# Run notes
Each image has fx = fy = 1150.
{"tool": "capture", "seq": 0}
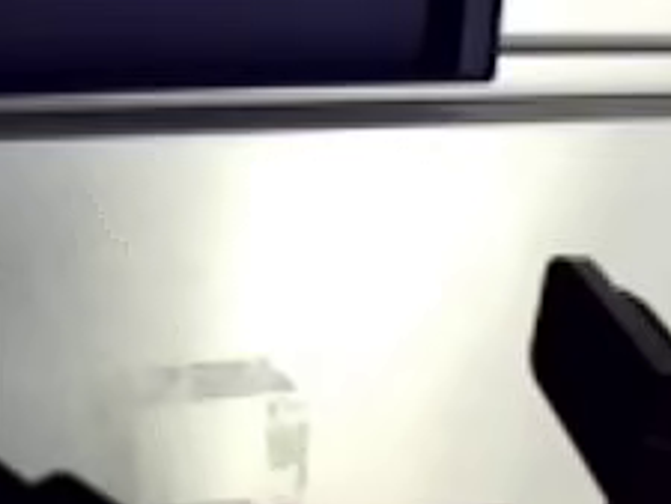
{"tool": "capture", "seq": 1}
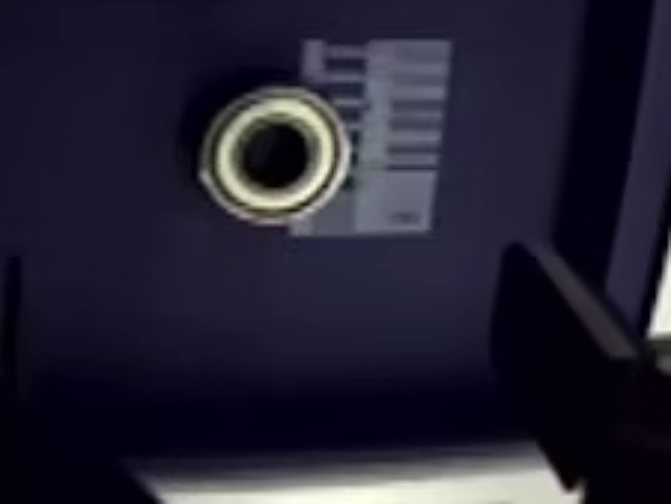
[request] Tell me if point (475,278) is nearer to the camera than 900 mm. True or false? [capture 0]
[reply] True.
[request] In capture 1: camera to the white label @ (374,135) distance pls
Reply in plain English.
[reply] The white label @ (374,135) sits about 276 mm away.
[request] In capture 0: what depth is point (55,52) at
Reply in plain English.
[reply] 421 mm, roughly.
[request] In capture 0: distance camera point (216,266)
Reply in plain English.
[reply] Roughly 478 mm from the viewpoint.
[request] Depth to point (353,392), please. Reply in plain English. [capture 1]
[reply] I'd say 310 mm.
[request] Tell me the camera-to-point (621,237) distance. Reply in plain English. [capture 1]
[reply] 279 mm from the camera.
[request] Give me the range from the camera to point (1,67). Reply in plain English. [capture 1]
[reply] Estimated at 250 mm.
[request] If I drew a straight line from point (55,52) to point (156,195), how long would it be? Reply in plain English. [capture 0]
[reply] About 72 mm.
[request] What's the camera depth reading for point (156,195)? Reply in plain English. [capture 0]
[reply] About 456 mm from the camera.
